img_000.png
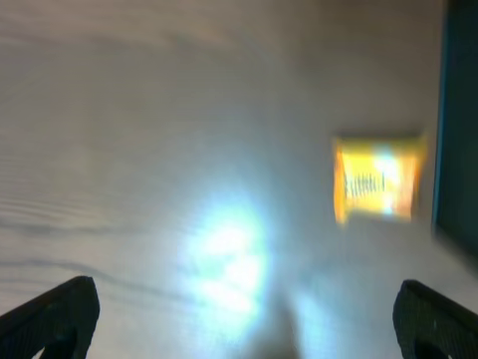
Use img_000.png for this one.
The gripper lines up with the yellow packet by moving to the right.
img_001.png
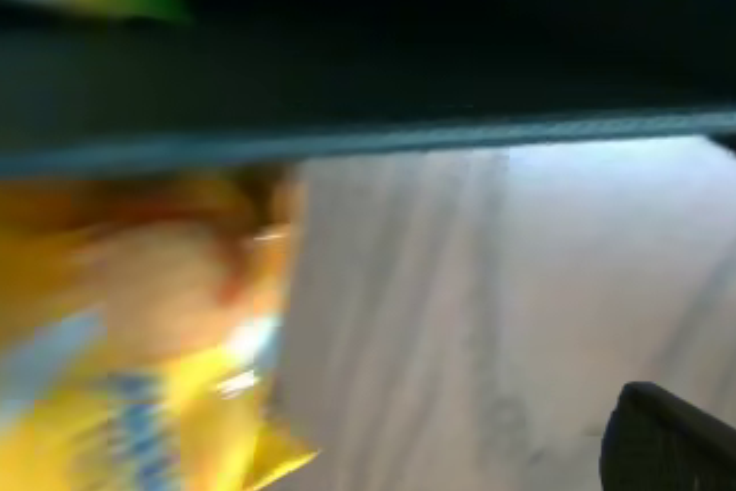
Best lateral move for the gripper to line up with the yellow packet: left.
